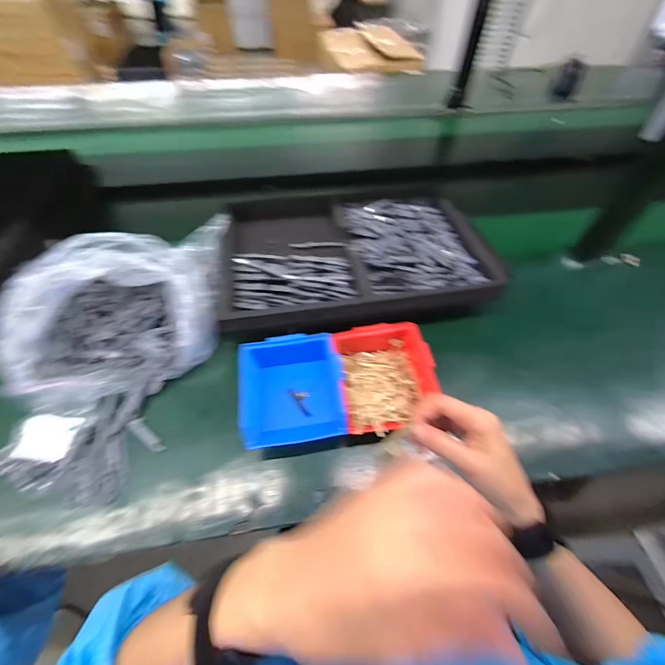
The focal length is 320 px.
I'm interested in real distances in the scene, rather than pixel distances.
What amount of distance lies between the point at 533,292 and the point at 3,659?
1074mm

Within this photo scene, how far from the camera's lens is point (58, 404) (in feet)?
1.415

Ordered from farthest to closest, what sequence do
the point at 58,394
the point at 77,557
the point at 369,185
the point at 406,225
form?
1. the point at 369,185
2. the point at 406,225
3. the point at 58,394
4. the point at 77,557

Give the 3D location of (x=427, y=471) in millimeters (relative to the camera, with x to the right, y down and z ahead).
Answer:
(54, 79, 183)

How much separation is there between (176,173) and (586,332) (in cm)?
96.1

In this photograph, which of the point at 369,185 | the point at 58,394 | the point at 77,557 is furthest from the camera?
the point at 369,185

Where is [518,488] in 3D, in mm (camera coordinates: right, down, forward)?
(160, 135, 278)

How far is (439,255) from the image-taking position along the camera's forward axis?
21.18 inches

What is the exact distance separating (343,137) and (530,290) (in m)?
0.669

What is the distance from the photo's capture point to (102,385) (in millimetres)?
447

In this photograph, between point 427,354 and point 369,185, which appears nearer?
point 427,354

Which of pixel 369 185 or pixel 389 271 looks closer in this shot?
pixel 389 271

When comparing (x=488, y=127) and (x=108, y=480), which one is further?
(x=488, y=127)

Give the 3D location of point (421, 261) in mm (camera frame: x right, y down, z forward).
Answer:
(148, -118, 532)

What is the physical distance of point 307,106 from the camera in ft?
3.302

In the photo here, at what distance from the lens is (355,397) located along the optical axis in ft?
1.402

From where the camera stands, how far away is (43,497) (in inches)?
14.85

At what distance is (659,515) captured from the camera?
112.9cm

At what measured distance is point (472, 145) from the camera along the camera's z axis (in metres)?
0.997

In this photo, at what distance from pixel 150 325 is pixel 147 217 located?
517 mm

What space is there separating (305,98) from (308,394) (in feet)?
3.241

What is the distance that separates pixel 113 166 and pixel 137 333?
525 mm

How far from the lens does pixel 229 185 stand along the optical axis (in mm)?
930
